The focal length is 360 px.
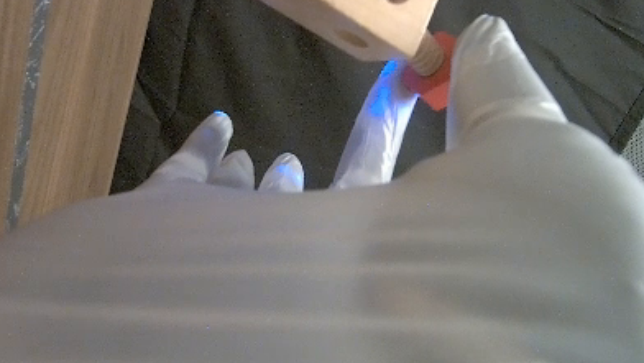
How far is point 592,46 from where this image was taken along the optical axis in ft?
2.052

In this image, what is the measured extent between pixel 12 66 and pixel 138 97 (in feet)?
0.944

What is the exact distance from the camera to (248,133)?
0.551 metres

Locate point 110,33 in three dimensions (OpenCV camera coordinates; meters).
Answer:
(-0.221, -0.143, 0.361)

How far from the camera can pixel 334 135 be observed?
580mm

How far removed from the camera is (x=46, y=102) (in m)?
0.280

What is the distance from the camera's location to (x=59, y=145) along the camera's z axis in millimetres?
326

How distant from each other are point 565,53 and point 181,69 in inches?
23.96

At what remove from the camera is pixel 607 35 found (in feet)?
2.045

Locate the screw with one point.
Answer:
[432, 69]

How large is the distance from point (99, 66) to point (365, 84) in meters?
0.362

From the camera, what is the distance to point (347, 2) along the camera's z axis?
0.288 feet

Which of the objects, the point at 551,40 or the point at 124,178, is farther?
the point at 551,40

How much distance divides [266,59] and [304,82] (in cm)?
6.4

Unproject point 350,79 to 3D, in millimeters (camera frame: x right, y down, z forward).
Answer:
(42, -144, 556)

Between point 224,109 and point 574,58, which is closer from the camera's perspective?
point 224,109

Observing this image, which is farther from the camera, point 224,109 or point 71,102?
point 224,109

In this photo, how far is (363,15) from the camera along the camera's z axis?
8.9 cm
